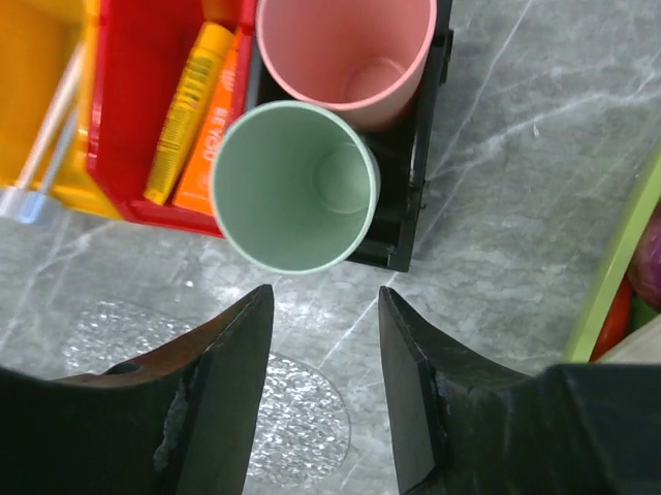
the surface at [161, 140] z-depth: 32.6 cm.
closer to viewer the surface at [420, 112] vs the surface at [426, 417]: The surface at [426, 417].
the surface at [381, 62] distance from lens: 31.2 cm.
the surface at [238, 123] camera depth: 20.2 cm.
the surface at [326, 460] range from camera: 35.3 cm.
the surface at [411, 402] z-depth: 7.6 cm.
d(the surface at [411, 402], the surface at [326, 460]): 32.0 cm.
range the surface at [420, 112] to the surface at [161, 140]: 21.0 cm.
